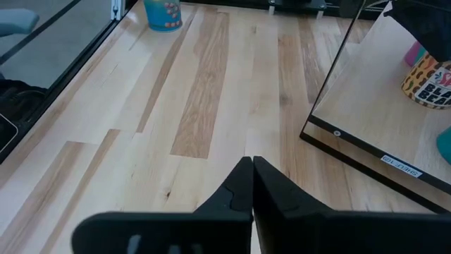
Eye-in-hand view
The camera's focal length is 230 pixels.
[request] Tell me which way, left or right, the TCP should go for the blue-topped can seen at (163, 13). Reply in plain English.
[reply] To line up with the blue-topped can seen at (163, 13), the gripper must shift left.
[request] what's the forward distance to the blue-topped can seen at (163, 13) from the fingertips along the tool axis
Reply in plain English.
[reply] To be level with the blue-topped can seen at (163, 13), the gripper must still advance 38.7cm.
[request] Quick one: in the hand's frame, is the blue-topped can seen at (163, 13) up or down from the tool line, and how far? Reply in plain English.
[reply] The up/down move of the end effector in its own frame that lines it up with the blue-topped can seen at (163, 13) is 11.0cm up.
